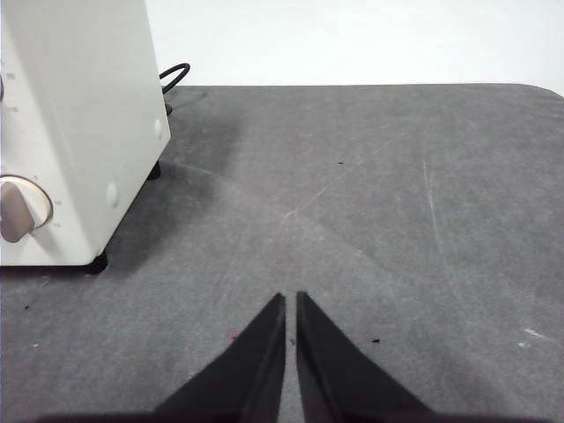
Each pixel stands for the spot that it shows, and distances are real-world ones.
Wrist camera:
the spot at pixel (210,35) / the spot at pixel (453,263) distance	526 mm
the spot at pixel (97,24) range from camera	265 mm
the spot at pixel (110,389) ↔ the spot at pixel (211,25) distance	565 mm
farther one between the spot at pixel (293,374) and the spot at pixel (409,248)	the spot at pixel (409,248)
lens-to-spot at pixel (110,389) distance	223 mm
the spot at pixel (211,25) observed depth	630 mm
